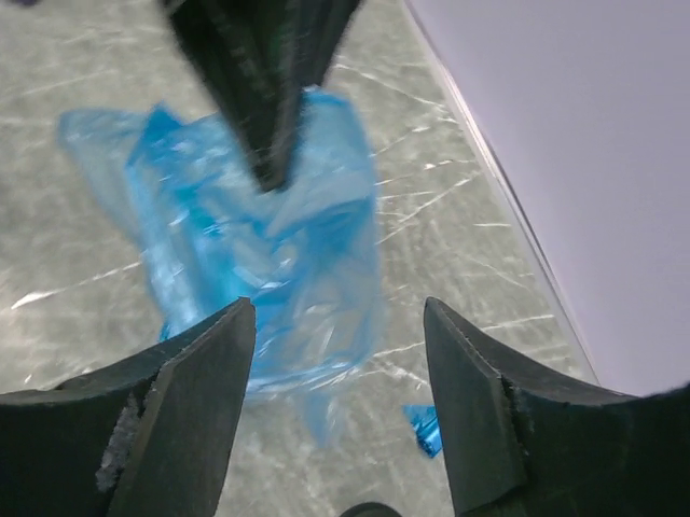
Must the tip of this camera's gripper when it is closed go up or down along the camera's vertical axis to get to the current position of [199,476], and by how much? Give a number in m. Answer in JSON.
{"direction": "down", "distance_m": 0.034}

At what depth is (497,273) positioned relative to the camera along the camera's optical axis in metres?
0.612

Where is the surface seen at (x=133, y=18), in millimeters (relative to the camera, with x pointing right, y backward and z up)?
(-265, -506, 287)

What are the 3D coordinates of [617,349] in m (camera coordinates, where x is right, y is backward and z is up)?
(0.386, -0.612, -0.136)

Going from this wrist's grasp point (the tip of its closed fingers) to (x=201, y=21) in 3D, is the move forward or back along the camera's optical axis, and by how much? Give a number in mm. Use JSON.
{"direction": "forward", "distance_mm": 21}

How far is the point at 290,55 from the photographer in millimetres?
156

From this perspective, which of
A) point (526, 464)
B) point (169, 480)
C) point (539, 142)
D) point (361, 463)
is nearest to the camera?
point (526, 464)

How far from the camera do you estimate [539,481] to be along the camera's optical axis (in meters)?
0.062

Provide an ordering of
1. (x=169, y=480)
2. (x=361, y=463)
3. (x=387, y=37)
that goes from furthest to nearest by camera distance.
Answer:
1. (x=387, y=37)
2. (x=361, y=463)
3. (x=169, y=480)

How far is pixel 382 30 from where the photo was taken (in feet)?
2.136

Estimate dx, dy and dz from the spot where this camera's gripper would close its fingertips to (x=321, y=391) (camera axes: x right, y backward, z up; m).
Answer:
(-0.030, -0.327, -0.134)

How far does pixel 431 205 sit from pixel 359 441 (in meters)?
0.324

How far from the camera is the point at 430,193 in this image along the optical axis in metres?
0.604

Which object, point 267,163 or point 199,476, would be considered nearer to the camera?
point 199,476

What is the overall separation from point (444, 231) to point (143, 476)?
553 millimetres

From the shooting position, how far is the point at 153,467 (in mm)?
77

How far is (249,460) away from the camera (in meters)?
0.431

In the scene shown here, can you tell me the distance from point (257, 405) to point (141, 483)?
397mm

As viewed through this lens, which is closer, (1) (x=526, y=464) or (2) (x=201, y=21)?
(1) (x=526, y=464)

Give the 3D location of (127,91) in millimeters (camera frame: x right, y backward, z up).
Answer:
(-258, -481, 189)

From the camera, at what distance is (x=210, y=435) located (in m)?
0.106

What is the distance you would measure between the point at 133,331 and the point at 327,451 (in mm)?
240

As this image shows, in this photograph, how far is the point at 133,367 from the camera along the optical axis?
87 mm

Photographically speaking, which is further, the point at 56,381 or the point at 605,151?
the point at 605,151

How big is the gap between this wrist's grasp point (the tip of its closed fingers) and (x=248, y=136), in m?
0.084

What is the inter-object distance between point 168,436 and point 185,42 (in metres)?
0.155

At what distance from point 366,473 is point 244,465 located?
0.444 feet
